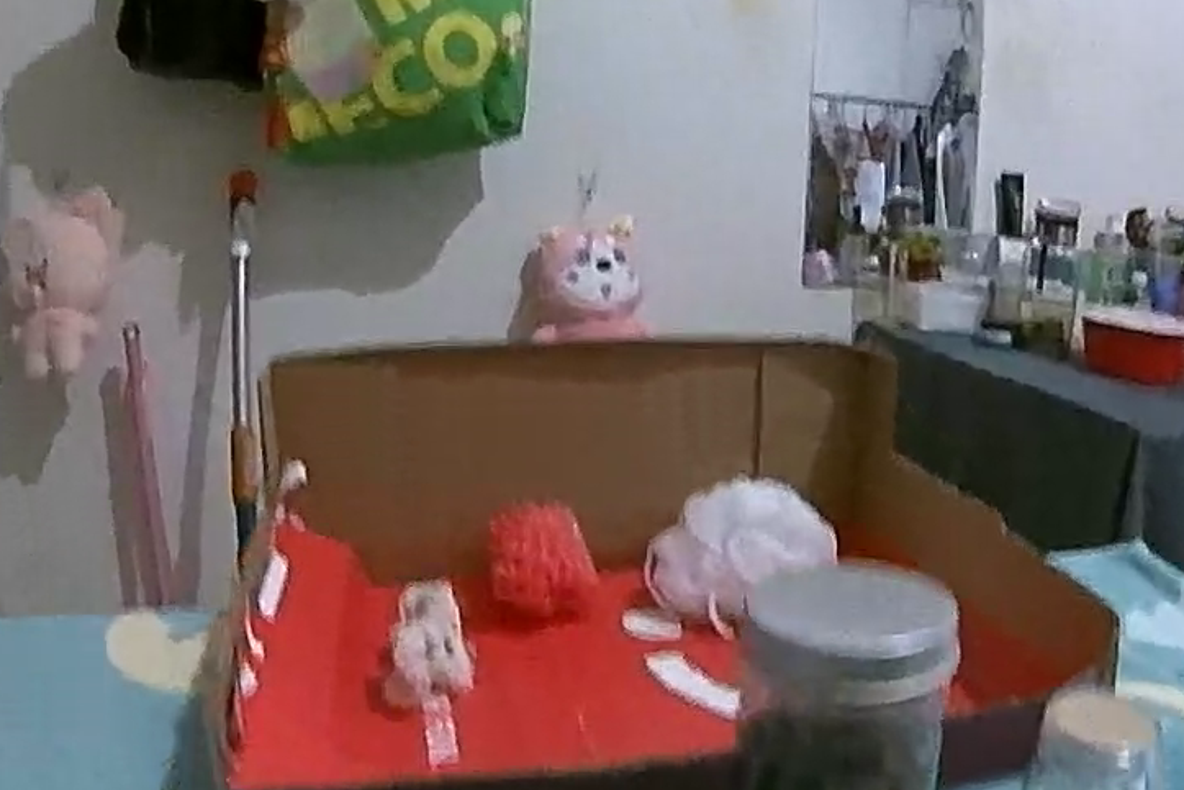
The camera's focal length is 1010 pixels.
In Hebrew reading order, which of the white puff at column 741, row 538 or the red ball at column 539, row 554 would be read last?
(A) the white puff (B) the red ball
(B)
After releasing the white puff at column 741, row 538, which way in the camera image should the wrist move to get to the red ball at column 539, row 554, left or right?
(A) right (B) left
(B)
